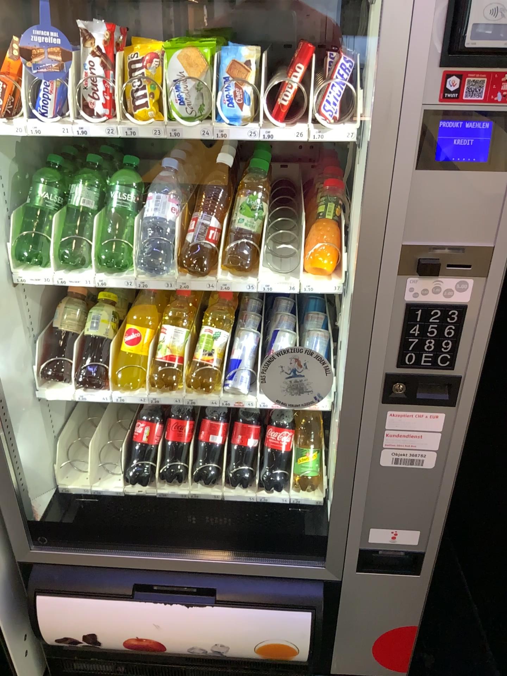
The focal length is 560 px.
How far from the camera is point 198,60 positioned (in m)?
0.91

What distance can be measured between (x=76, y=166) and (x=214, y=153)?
301mm

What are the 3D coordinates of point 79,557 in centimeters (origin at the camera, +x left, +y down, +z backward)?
(37, 48, -120)

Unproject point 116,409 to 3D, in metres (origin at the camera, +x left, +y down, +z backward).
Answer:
(0.34, 0.20, -1.40)

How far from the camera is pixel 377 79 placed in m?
0.72

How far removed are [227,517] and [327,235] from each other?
3.62 ft

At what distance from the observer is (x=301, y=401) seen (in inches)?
39.6

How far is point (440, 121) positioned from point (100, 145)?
0.80m

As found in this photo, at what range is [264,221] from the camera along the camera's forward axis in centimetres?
109

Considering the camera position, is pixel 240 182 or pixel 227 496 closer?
pixel 240 182

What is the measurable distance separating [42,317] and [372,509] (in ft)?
2.60

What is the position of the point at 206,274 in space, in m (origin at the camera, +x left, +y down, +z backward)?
(0.09, -0.11, -1.08)

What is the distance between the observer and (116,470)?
138cm

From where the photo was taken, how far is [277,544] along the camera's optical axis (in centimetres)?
133

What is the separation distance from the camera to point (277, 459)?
137cm

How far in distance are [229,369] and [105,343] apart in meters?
0.29

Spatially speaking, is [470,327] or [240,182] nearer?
[470,327]

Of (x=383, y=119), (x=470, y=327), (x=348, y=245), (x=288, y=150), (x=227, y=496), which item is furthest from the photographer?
(x=288, y=150)

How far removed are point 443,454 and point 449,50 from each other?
2.16ft

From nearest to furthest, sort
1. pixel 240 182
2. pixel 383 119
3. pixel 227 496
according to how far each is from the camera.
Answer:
1. pixel 383 119
2. pixel 240 182
3. pixel 227 496

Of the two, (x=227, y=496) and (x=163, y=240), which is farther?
(x=227, y=496)

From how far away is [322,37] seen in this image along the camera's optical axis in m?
0.89

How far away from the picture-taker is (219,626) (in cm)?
118
